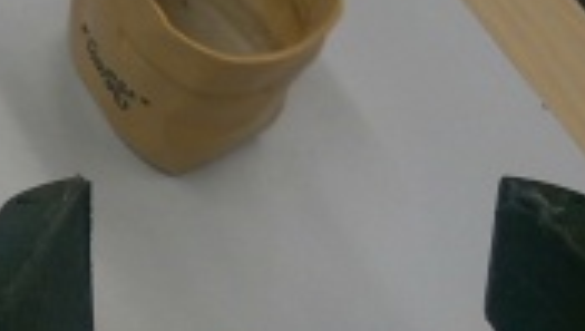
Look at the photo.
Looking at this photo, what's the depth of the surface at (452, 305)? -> 11.1 in or so.
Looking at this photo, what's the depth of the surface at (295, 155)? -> 11.3 in or so.
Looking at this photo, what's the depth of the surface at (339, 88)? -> 12.2 in or so.
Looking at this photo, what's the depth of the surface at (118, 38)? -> 8.6 in or so.
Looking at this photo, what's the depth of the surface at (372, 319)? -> 10.5 in or so.
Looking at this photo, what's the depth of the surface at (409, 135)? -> 12.3 in or so.
